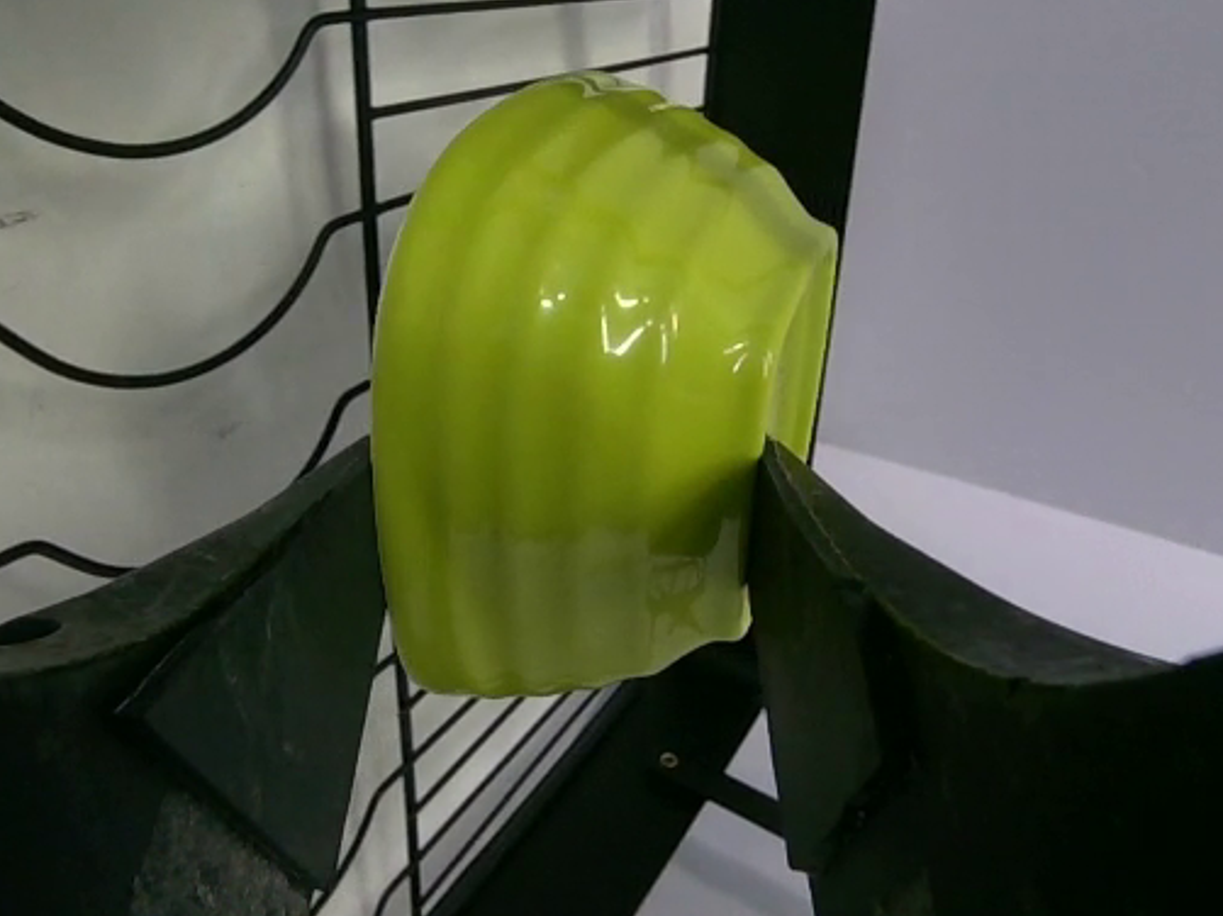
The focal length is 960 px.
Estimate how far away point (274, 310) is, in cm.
19.6
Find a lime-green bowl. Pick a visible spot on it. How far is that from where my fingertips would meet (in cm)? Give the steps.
Where the fingertips would meet: at (566, 458), depth ≈ 14.9 cm
Lime-green bowl: at (607, 293), depth ≈ 12.6 cm
Ahead = object depth − fingertip depth = 12.6 − 14.9 = -2.3 cm
Right of the fingertips ≈ 0.6 cm
Down from the fingertips ≈ -2.4 cm
Total distance = √(ahead² + right² + down²) = √((-2.3)² + 0.6² + (-2.4)²) = 3.4 cm
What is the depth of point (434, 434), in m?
0.13
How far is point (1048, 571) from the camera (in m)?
0.44
